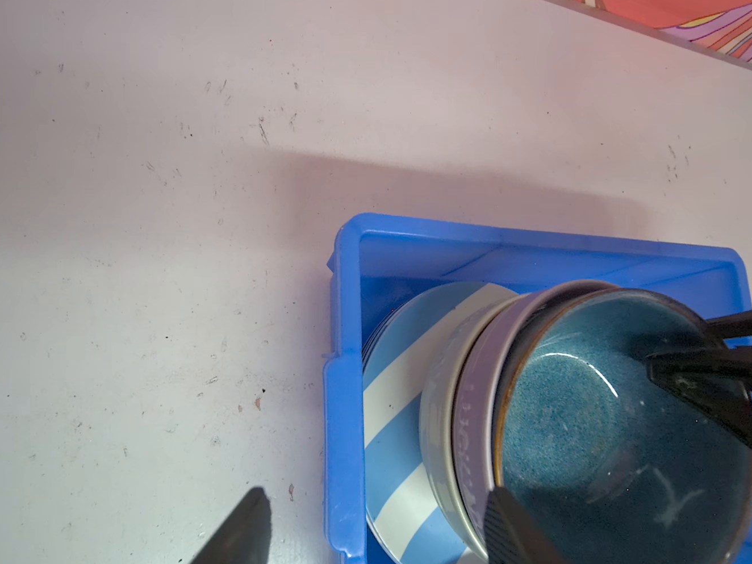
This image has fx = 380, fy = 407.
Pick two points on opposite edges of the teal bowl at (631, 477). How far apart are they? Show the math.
Physical size ~ 14.8 cm
Edges: (528, 322), (736, 554)
Apparent size = sqrt((736 - 528)**2 + (554 - 322)**2) = 312 px
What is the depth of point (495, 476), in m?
0.163
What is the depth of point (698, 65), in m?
0.534
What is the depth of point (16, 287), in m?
0.239
